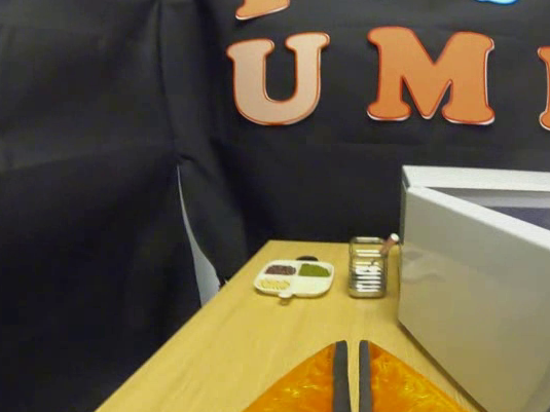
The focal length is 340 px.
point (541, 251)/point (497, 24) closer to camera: Point (541, 251).
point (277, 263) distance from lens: 793 mm.
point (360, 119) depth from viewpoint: 876 mm.
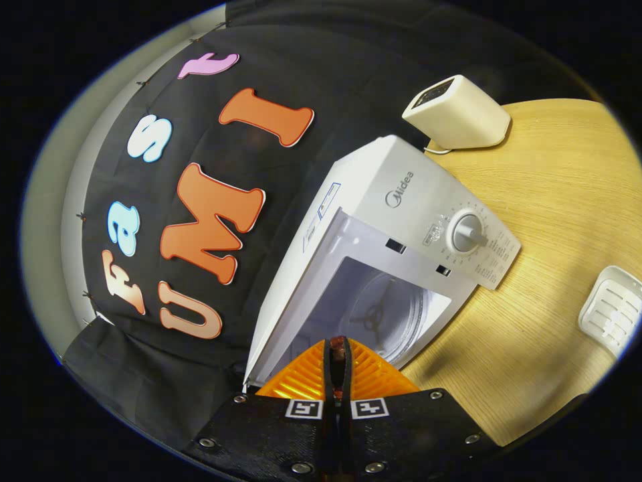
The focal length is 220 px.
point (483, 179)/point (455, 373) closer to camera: Point (455, 373).
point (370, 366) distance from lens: 96 mm.
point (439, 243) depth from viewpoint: 166 mm.
